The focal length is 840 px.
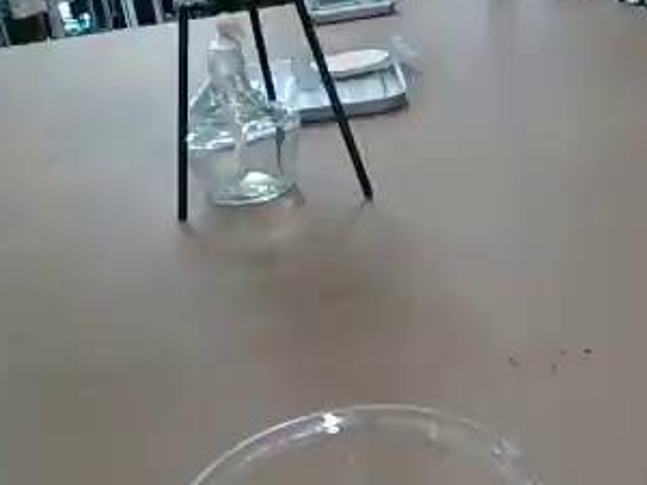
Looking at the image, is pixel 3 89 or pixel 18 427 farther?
pixel 3 89

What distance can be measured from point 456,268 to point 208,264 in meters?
0.136

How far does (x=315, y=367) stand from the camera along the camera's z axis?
329mm

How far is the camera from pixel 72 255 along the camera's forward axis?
49.6 centimetres

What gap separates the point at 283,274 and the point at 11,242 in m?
0.204

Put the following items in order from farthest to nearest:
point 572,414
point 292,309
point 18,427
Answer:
point 292,309, point 18,427, point 572,414

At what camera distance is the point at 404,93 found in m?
0.716

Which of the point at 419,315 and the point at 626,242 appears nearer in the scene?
the point at 419,315

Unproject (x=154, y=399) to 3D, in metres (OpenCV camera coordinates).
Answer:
(-0.064, 0.060, 0.327)

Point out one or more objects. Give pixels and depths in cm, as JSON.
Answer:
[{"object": "lamp", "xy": [244, 136], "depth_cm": 52.0}]

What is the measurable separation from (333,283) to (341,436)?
21.5 centimetres

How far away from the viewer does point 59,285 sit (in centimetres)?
45.5

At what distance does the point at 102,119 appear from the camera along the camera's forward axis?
86.9 centimetres

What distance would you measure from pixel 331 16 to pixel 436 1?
20.8 centimetres

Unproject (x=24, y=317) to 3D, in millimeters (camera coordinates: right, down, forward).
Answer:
(-143, 37, 422)

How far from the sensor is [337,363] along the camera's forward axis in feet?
1.082

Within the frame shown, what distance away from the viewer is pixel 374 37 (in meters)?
1.129

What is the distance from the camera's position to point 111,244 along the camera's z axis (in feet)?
1.647
